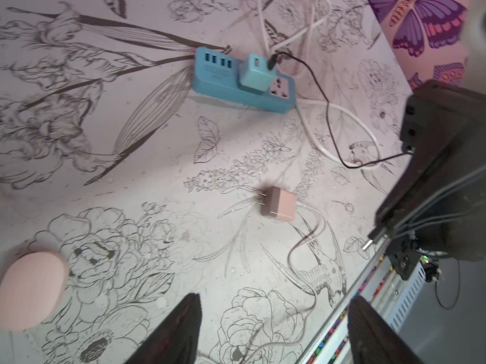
Q: How much more must the gripper move forward for its fingers to be level with the pink case @ [31, 292]?
A) 11.3 cm B) 7.2 cm C) 4.6 cm
A: B
Q: Does the teal adapter @ [256, 73] lie on the left-hand or right-hand side of the gripper?
A) right B) left
A: B
Q: Required end-effector translation to the power strip @ [215, 77]?
A) 8.3 cm left; 6.6 cm up; 27.3 cm forward B) 8.3 cm left; 6.6 cm down; 27.3 cm forward C) 8.3 cm right; 6.6 cm up; 27.3 cm forward D) 8.3 cm right; 6.6 cm down; 27.3 cm forward
A: A
Q: How far left or right should I steer the arm to line up with the pink adapter @ [278, 208]?
A: 0.3 cm right
Q: Gripper-frame vertical error to the teal adapter @ [256, 73]?
A) 7.2 cm up B) 7.2 cm down
A: A
